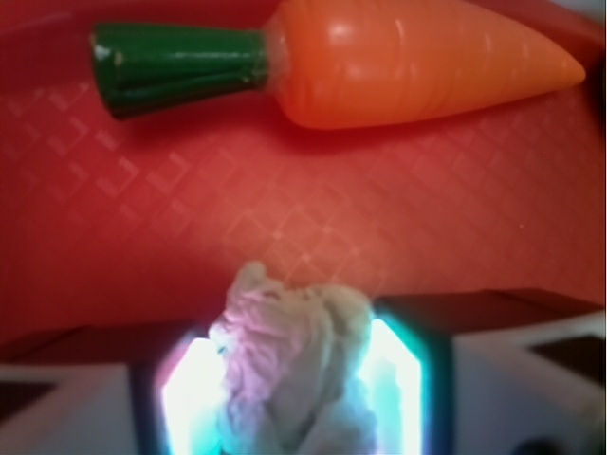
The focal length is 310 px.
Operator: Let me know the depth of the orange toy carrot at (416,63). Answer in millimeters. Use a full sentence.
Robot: The orange toy carrot at (416,63) has a depth from the camera of 56 millimeters.
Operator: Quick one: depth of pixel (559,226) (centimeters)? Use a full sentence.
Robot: The camera is separated from pixel (559,226) by 8.2 centimeters.
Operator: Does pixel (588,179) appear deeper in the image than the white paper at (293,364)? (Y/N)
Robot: Y.
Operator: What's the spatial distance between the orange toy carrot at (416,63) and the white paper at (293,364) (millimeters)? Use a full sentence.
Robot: Measured in 3D, the distance from the orange toy carrot at (416,63) to the white paper at (293,364) is 60 millimeters.
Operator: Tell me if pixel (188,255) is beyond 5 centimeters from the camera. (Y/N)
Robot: Y.
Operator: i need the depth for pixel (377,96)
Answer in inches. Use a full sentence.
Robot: Pixel (377,96) sits 2.3 inches from the camera.
